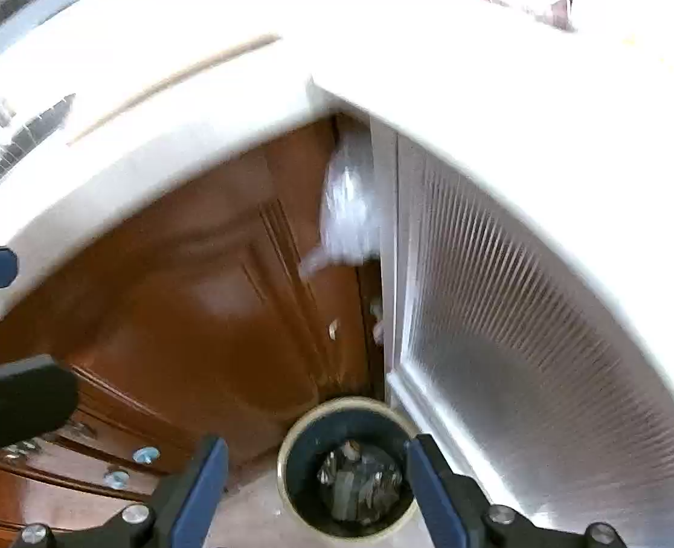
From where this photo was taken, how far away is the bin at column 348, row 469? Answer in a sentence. I'd estimate 667 millimeters.
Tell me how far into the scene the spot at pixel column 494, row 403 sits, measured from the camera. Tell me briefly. About 265 millimeters.
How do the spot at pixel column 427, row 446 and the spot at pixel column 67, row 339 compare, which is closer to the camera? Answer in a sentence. That's the spot at pixel column 427, row 446.
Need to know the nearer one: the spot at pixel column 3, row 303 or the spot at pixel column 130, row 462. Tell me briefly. The spot at pixel column 3, row 303, I think.
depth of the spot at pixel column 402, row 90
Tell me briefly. Approximately 192 millimeters.
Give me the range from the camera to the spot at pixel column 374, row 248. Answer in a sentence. I'd estimate 286 millimeters.
